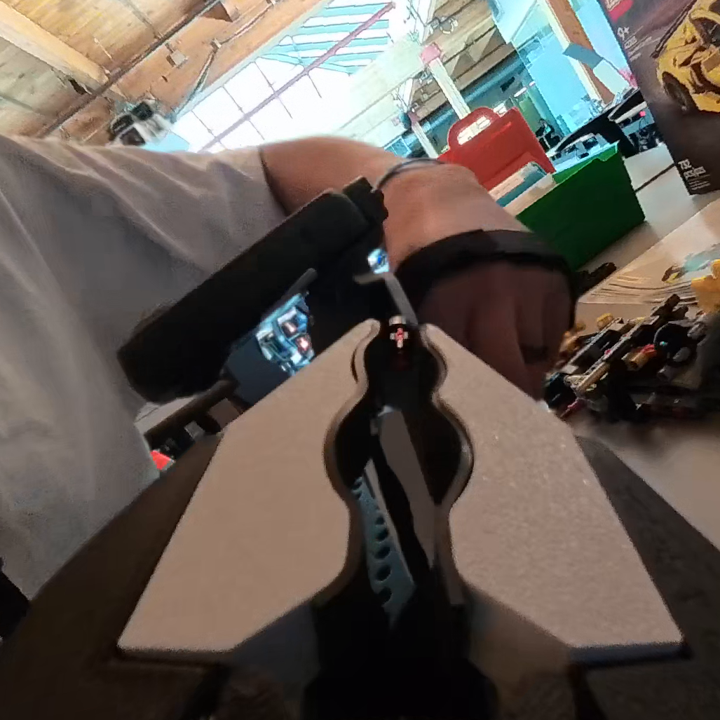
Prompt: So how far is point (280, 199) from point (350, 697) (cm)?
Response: It's about 35 centimeters.

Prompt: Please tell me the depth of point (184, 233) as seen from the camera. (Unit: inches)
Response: Close to 17 inches.

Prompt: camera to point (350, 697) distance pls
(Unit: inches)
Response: Somewhere near 9 inches.

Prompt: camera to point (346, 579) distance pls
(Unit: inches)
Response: Roughly 3 inches.

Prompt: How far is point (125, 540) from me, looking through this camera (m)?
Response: It's about 0.08 meters away.

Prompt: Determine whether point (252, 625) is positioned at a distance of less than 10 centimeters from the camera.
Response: yes

